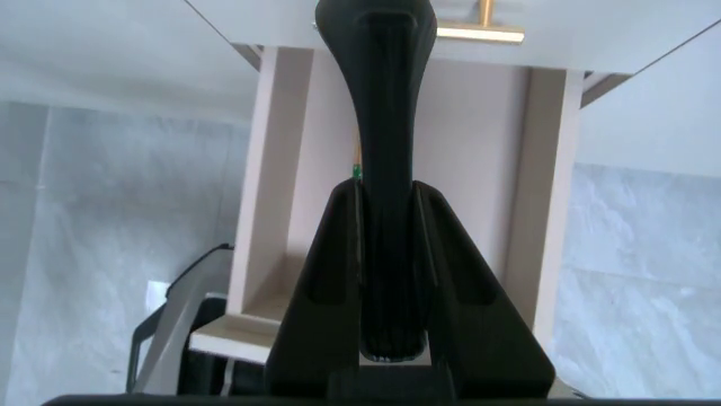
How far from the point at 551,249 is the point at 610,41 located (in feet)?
0.766

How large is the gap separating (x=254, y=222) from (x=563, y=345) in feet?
2.753

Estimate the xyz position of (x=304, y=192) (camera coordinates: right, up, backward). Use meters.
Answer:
(-0.082, 0.015, -0.571)

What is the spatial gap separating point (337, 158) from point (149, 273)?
0.796 metres

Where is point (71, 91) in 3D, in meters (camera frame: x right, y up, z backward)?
(-0.558, 0.214, -0.707)

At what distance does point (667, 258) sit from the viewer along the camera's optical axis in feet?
2.753

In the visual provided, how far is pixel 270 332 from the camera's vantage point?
0.444 m

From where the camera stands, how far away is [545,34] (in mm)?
271

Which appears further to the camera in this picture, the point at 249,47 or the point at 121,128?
the point at 121,128

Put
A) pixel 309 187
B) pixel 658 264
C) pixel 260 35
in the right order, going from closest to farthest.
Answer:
pixel 260 35, pixel 309 187, pixel 658 264

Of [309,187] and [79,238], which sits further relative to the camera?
[79,238]

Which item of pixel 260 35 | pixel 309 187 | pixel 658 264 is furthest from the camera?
pixel 658 264

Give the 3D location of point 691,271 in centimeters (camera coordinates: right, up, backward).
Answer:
(77.3, -16.1, -83.3)

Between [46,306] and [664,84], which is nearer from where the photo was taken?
[664,84]

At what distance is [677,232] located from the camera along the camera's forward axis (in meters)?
0.837

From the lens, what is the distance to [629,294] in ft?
2.814

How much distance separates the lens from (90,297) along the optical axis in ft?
3.560

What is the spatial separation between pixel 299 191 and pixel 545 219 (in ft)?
1.133

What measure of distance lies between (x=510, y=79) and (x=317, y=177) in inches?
13.15

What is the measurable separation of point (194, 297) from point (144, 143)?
21.78 inches

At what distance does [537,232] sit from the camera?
443mm

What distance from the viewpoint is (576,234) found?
0.871 metres

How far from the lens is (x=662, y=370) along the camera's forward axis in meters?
0.855
